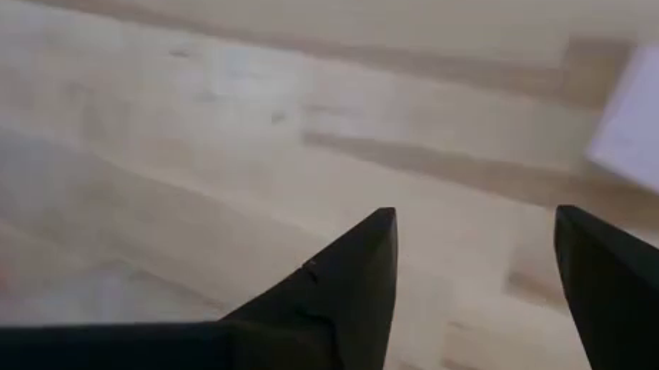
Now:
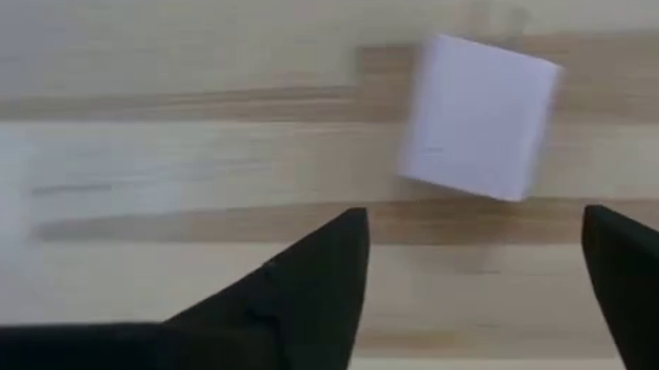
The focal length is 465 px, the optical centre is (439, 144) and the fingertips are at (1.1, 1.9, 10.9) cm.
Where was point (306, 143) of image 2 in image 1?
[511, 112]
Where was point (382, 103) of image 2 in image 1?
[585, 91]
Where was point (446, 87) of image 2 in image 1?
[651, 91]
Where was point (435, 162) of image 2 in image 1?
[622, 152]
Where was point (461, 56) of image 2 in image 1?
out of view
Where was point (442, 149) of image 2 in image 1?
[630, 143]
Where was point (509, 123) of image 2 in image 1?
out of view
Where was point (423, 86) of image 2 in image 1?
[630, 85]
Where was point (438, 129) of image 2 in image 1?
[630, 126]
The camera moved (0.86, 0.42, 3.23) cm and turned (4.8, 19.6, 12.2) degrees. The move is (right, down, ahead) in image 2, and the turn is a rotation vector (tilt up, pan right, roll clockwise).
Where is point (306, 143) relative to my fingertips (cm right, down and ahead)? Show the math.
Same point in image 1: (511, 112)
Lens distortion: small
Corrected for the turn = (511, 112) rotated by (-4.8, -19.6, -12.2) degrees = (347, 154)
Parallax in x = 347 - 306 = 41 px
Pixels from centre = 347 - 439 = -92 px
Depth = (focal length · move right - pixels from centre · move ahead) / parallax = (465 · 0.86 - (-92) · 3.23) / 41 = (399.9 - (-297.16)) / 41 = 697.06 / 41 = 17.0 cm
Right of the camera = (x - centre x) · depth / focal length = (306 - 439) · 17.0 / 465 = -4.9 cm
Down from the camera = (y - centre y) · depth / focal length = (143 - 144) · 17.0 / 465 = 0.0 cm
From the fingertips = (right, down, depth) - fingertips = (-4.9, 0.0, 17.0) - (1.1, 1.9, 10.9) = (-6.0, -1.9, 6.1) cm
Is that point where the fingertips would close? no
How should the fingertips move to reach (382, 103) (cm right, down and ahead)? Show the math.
Same point in image 1: (585, 91)
Lens distortion: small
Corrected for the turn = (585, 91) rotated by (-4.8, -19.6, -12.2) degrees = (412, 120)
Parallax in x = 412 - 382 = 30 px
Pixels from centre = 412 - 439 = -27 px
Depth = (focal length · move right - pixels from centre · move ahead) / parallax = (465 · 0.86 - (-27) · 3.23) / 30 = (399.9 - (-87.21)) / 30 = 487.11 / 30 = 16.2 cm
Right of the camera = (x - centre x) · depth / focal length = (382 - 439) · 16.2 / 465 = -2.0 cm
Down from the camera = (y - centre y) · depth / focal length = (103 - 144) · 16.2 / 465 = -1.4 cm
From the fingertips = (right, down, depth) - fingertips = (-2.0, -1.4, 16.2) - (1.1, 1.9, 10.9) = (-3.1, -3.3, 5.3) cm
Is that point where the fingertips would close? no
